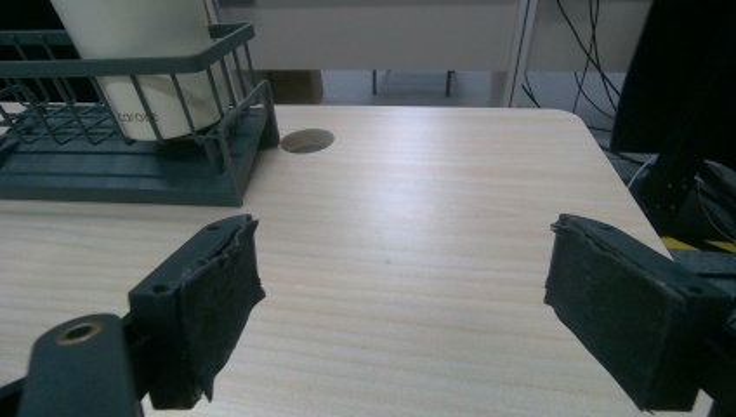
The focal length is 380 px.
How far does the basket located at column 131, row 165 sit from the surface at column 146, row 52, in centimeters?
10 cm
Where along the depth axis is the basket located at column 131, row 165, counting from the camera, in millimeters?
288 mm
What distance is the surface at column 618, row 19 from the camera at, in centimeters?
124 cm
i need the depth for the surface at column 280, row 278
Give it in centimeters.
21 cm
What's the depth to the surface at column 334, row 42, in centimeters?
151 cm
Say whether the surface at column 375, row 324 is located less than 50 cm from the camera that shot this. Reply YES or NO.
YES
